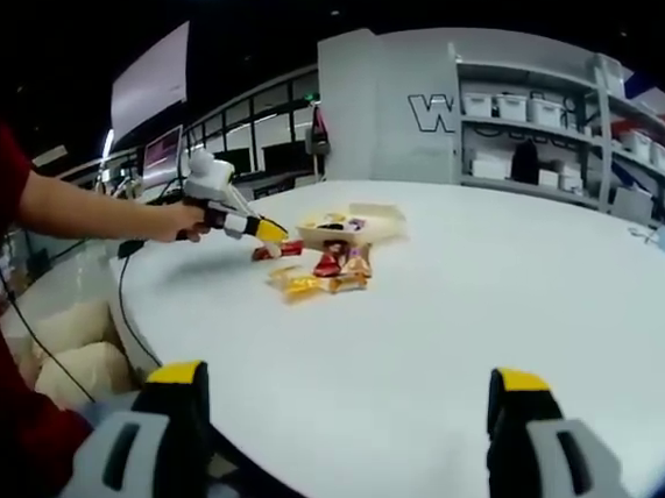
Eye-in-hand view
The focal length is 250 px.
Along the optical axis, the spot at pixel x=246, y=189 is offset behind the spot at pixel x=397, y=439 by 202.9 cm.
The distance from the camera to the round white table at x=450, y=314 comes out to 21.4 cm.
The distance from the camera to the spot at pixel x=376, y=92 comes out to 216.7 cm.
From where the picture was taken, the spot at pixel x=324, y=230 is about 40.3 cm away.
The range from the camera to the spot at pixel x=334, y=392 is 15.2 cm.
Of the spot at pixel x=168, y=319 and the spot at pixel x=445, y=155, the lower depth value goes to the spot at pixel x=168, y=319.
